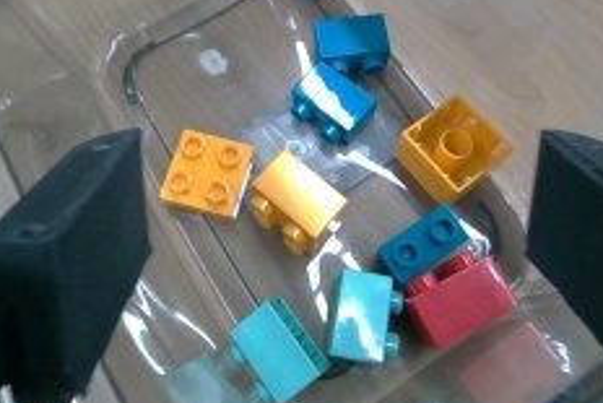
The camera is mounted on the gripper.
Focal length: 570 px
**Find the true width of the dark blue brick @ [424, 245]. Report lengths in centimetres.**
Approximately 1.6 centimetres

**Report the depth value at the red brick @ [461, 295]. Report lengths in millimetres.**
Approximately 190 millimetres

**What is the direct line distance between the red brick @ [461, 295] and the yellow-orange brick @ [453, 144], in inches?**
Approximately 2.6 inches

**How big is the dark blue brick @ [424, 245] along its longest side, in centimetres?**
Approximately 3.0 centimetres

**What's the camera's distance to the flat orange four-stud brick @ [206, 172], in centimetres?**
Approximately 23.3 centimetres

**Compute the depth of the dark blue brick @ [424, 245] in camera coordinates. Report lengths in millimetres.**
Approximately 207 millimetres

